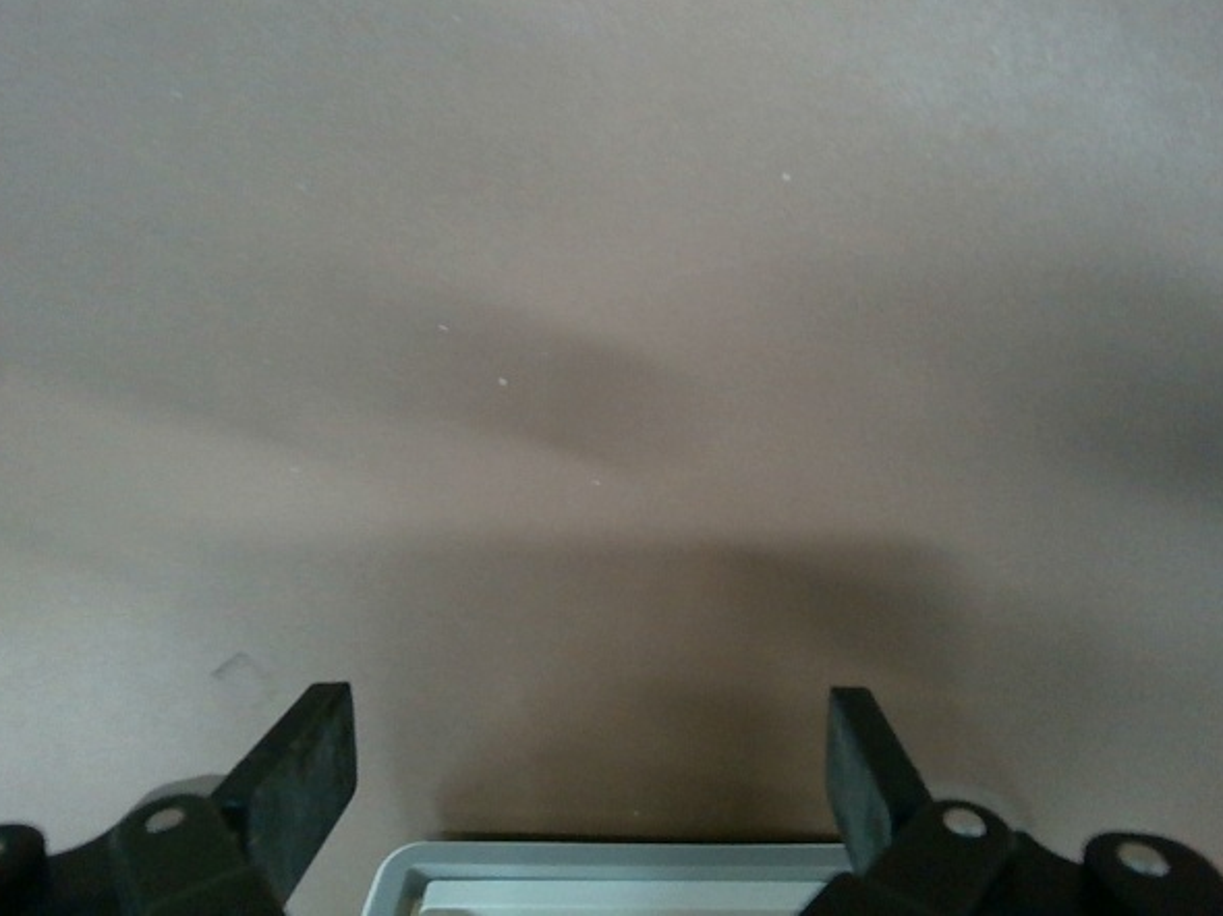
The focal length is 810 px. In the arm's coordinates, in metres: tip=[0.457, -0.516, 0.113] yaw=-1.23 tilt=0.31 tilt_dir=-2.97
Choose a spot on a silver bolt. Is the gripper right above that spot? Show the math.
Silver bolt: at (1139, 854)
Spot straight below the gripper: (628, 472)
Gap right in the picture ≈ 0.074 m
Gap up in the picture ≈ 0.034 m (measured parallel to the ground, though from here the point appears below the landing spot)
Picture right, in the arm's axes = (cos(yaw), sin(yaw)) = (cos(-1.23), sin(-1.23)) = (0.334, -0.942)
Picture up, in the arm's axes = (-sin(yaw), cos(yaw)) = (0.942, 0.334)
Move = gap right * picture right + gap up * picture up = 0.074 * (0.334, -0.942) + 0.034 * (0.942, 0.334) = (0.057, -0.058) m
Target = tip + move = (0.457, -0.516) + (0.057, -0.058) = (0.514, -0.574) m
Distance to move = sqrt(0.057^2 + (-0.058)^2) = 0.081 m
Lined up (within 0.02 m)? 0.081 >= 0.02, so no
